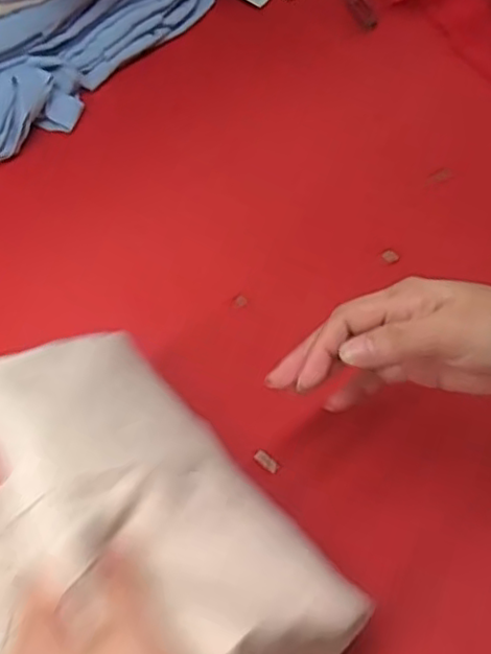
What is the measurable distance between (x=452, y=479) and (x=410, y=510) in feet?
0.112

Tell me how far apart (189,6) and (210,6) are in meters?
0.024

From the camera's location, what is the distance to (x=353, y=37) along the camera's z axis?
0.659 m

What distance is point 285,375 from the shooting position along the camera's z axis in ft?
1.271

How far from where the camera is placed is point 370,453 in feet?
1.476

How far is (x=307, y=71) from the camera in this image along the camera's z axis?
653 mm

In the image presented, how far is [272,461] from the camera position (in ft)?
1.475

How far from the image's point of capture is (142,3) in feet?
2.056

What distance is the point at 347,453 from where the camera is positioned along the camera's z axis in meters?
0.450

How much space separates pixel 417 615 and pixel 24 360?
10.55 inches

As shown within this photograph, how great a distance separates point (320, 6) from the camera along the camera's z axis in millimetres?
680

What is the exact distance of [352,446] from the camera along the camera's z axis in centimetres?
45.3

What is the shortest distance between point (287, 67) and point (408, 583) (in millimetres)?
473

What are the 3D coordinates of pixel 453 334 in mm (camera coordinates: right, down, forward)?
(100, 3, 329)

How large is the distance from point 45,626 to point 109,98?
1.588ft

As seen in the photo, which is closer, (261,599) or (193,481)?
(261,599)

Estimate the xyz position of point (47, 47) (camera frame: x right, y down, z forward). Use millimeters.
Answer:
(-172, -243, 587)

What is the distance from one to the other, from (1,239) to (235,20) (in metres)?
0.318

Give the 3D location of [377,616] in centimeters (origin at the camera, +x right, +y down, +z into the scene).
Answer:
(7.8, 16.9, 40.8)
